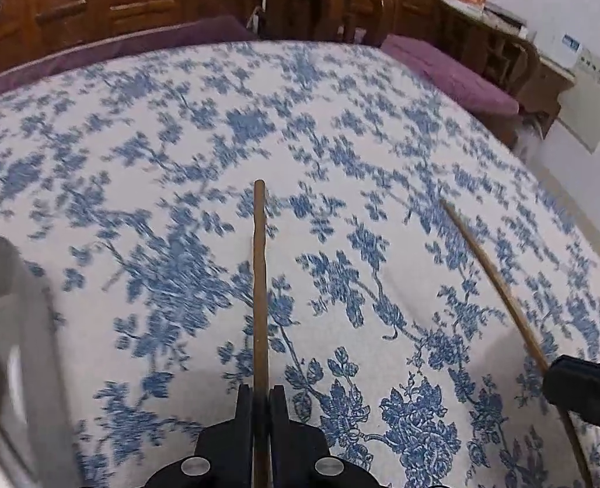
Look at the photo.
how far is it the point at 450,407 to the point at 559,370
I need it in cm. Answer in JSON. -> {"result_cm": 8.4}
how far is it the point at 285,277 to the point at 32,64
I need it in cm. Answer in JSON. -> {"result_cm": 104.2}
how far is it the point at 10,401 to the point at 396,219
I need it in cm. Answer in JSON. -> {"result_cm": 30.1}
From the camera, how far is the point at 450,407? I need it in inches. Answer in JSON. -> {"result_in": 7.4}
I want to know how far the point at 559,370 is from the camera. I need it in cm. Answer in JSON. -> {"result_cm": 12.1}
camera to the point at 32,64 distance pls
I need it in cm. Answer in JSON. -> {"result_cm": 72.0}
